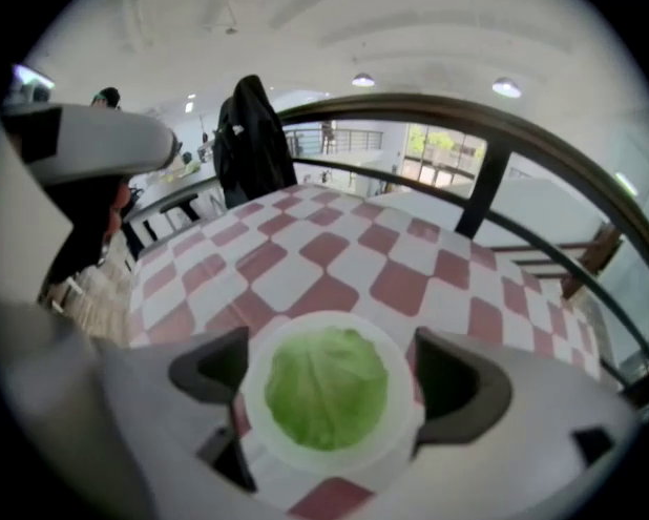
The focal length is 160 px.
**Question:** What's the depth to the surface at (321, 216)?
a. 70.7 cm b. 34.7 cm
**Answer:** b.

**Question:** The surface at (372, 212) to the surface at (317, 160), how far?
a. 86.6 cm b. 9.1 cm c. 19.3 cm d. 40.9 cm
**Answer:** d.

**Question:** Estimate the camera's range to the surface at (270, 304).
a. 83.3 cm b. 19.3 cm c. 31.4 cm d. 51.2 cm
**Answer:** b.

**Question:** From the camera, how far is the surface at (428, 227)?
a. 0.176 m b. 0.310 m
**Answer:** b.

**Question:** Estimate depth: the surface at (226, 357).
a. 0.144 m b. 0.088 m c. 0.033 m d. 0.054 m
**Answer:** d.

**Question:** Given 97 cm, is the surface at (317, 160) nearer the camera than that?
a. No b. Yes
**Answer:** b.

